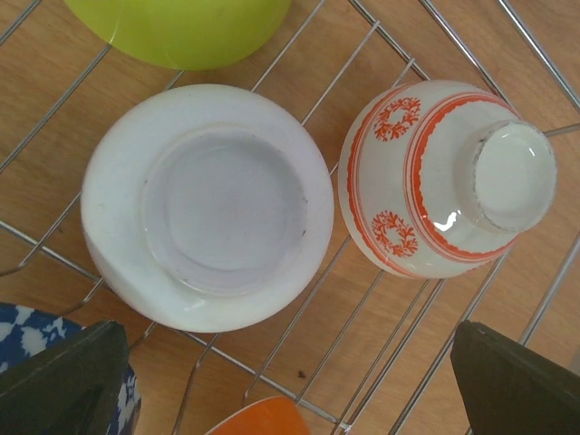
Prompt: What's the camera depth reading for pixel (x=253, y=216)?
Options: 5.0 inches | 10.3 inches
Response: 5.0 inches

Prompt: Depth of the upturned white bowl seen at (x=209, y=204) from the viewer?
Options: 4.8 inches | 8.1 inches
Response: 4.8 inches

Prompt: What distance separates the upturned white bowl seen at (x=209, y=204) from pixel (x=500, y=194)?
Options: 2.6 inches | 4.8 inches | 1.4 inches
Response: 4.8 inches

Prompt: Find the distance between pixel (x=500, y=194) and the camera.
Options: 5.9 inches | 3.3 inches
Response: 5.9 inches

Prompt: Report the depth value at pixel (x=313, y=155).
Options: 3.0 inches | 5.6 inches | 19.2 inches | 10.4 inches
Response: 5.6 inches

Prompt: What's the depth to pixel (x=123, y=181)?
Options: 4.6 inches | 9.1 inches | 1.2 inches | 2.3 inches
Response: 4.6 inches

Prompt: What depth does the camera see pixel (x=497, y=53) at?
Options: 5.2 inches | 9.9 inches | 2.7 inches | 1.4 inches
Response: 9.9 inches

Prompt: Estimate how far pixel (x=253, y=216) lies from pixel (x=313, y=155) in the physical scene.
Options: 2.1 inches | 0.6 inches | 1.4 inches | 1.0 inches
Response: 1.4 inches

